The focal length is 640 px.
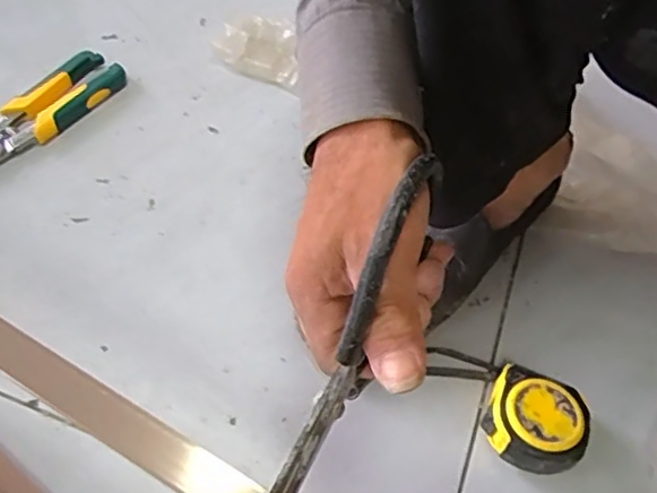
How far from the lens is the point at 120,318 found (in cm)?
49.0

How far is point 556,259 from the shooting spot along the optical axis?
0.544m

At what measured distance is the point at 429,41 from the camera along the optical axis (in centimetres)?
28.6

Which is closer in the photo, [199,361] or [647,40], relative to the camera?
[647,40]

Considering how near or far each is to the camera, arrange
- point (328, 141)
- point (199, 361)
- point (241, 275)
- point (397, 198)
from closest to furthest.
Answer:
point (397, 198), point (328, 141), point (199, 361), point (241, 275)

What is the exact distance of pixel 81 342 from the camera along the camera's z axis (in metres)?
0.471

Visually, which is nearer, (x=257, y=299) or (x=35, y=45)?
(x=257, y=299)

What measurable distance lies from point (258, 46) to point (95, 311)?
1.056 feet

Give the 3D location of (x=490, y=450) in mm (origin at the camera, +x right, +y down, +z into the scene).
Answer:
(111, 140, 449)

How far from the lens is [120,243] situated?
20.88 inches

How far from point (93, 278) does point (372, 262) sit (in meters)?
0.328

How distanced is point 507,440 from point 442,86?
240 millimetres

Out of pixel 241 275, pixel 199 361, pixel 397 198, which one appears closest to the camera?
pixel 397 198

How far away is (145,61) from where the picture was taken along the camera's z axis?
65.4 cm

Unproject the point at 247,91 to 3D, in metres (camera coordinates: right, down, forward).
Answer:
(-0.082, -0.156, 0.639)

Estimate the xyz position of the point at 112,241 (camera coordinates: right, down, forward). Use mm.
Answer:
(-182, -4, 531)

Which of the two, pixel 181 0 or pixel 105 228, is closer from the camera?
pixel 105 228

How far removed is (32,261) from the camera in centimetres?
51.1

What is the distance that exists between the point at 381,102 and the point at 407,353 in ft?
0.367

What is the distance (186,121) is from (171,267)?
16.6 centimetres

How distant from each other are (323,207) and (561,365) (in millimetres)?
299

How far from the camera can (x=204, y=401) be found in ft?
1.503

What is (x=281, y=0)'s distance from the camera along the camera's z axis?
0.712 meters
